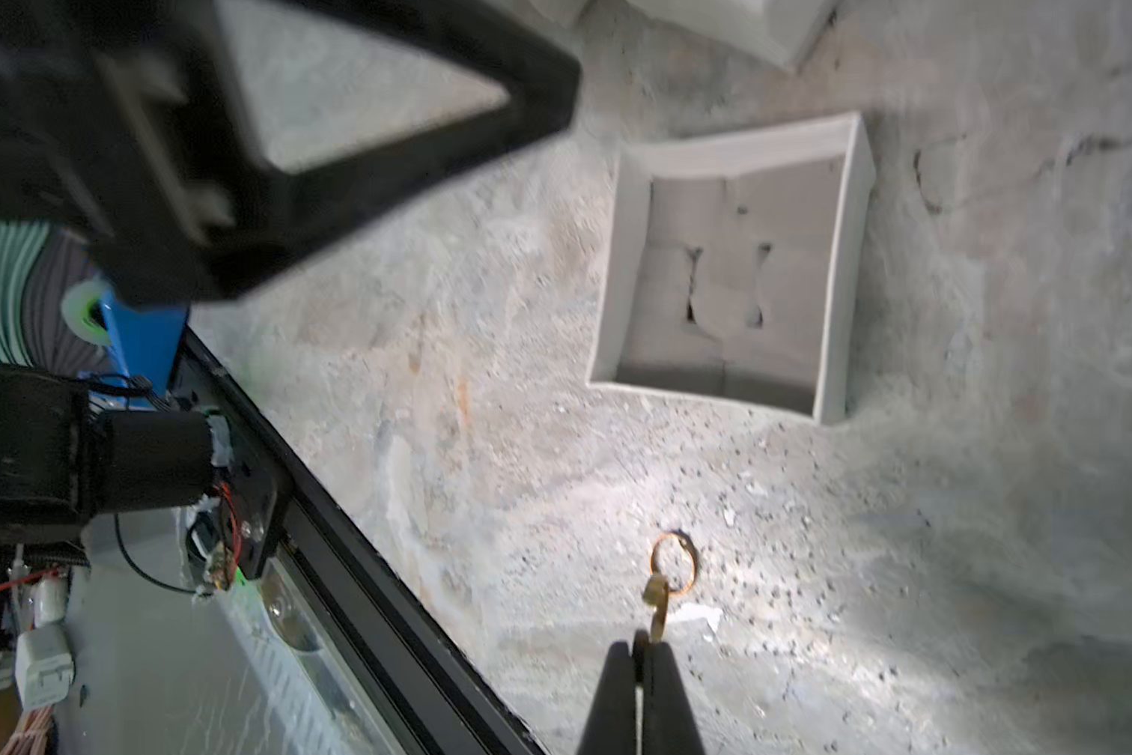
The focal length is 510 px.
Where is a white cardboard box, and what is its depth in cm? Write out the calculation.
Location: (737, 234)
Opposite edges: (611, 235), (857, 271)
Size in pixels = √((857 - 611)² + (271 - 235)²) = 249 px
Real size ≈ 8.6 cm
Distance from the camera = focal length · real size / size in pixels = 510 · 8.6 / 249 = 17.6 cm
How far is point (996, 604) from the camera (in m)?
0.13
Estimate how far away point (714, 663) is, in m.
0.17
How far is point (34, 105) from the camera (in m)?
0.06
